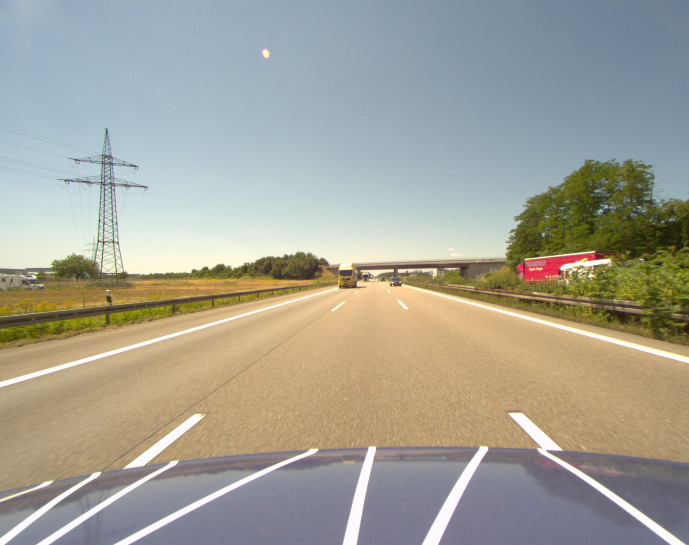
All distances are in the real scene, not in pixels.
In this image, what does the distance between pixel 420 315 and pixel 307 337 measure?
600cm

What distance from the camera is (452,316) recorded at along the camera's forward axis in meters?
12.8

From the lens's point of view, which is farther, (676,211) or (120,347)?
(676,211)

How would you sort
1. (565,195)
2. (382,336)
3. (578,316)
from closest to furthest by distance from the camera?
(382,336)
(578,316)
(565,195)

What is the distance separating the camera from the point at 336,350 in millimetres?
7584

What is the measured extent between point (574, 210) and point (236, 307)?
56.5 m

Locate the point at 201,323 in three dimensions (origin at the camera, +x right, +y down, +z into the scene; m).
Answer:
(-5.60, 2.08, 13.70)

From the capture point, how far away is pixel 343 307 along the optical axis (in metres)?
18.4

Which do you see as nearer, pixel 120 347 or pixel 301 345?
pixel 301 345

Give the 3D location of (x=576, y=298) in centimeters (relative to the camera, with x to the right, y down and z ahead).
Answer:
(762, 86, 1008)

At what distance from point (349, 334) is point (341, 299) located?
1500 centimetres

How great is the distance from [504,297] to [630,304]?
26.3 feet

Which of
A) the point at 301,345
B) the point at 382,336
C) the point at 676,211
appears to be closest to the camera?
the point at 301,345

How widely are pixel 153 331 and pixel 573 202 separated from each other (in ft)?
210

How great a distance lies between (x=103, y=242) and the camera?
8122cm

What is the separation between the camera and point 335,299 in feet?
83.9

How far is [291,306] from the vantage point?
20.1 m

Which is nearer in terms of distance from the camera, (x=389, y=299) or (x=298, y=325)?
(x=298, y=325)

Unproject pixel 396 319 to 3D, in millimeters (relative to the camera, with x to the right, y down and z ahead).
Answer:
(2055, 1823, 12383)

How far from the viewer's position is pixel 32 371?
7097 millimetres

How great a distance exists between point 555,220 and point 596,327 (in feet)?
185

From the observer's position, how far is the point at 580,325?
30.1 ft

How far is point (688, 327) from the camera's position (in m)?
6.17
